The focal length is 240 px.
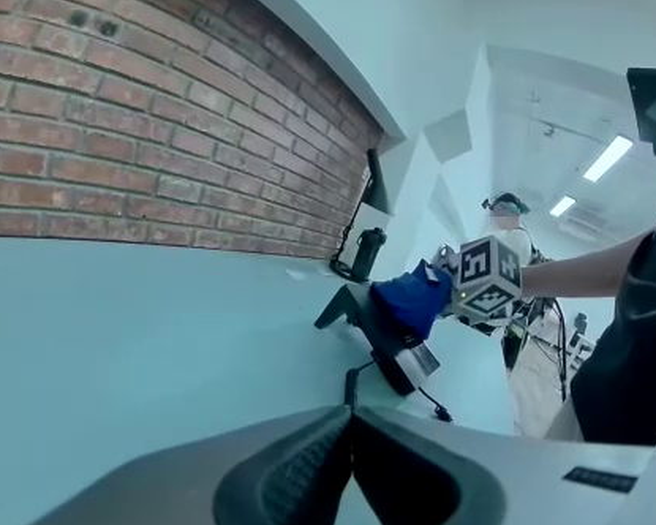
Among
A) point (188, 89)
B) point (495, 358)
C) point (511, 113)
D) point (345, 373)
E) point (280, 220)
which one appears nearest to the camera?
point (345, 373)

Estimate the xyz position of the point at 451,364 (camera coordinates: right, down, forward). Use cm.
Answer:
(25.4, 20.9, 42.7)

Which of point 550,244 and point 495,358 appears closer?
point 495,358

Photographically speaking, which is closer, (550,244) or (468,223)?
(468,223)

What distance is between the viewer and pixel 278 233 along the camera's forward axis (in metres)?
0.844

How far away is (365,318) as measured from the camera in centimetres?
35.0

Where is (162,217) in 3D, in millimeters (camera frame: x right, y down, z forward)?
(-411, -117, 537)

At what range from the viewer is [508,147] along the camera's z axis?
3.105m

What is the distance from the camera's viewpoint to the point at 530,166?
324.3 centimetres

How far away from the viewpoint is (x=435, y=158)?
1.206 meters

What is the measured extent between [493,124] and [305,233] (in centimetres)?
354.5

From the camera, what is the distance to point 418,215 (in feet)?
4.196

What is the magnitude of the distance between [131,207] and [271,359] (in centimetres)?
49.5

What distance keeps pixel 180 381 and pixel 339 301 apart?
0.260m

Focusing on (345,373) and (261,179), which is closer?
(345,373)

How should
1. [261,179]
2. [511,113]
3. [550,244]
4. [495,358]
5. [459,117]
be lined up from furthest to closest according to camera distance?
[550,244] > [511,113] > [459,117] > [261,179] > [495,358]

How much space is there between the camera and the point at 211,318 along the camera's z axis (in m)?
0.329

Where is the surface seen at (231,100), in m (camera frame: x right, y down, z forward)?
(-0.255, -0.426, 0.555)

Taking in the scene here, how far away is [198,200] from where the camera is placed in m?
0.594

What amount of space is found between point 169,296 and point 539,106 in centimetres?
373.1

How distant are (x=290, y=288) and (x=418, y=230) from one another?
1.011m

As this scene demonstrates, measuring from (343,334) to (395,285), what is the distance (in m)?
0.133

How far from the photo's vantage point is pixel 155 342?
0.237 meters
